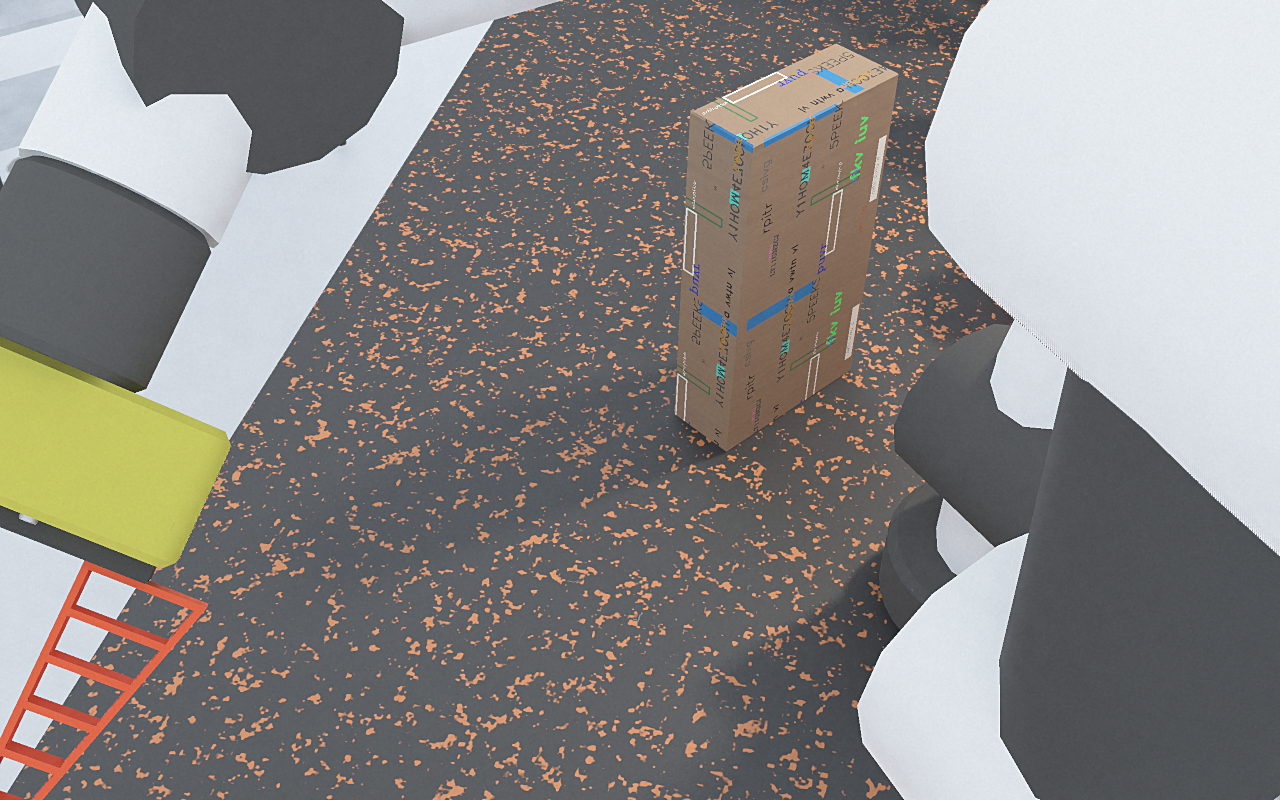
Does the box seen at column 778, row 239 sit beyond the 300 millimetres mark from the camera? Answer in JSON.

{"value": true}

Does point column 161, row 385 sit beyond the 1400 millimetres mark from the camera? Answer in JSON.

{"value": true}

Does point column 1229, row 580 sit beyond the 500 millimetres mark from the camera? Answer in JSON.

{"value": false}

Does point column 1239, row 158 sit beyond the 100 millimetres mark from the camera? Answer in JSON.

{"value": true}

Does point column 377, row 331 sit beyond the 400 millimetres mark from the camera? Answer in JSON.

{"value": true}

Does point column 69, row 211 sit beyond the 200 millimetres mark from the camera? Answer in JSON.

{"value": true}

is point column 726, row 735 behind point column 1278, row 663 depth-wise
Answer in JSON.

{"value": true}

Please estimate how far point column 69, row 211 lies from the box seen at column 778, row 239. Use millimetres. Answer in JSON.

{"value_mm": 352}

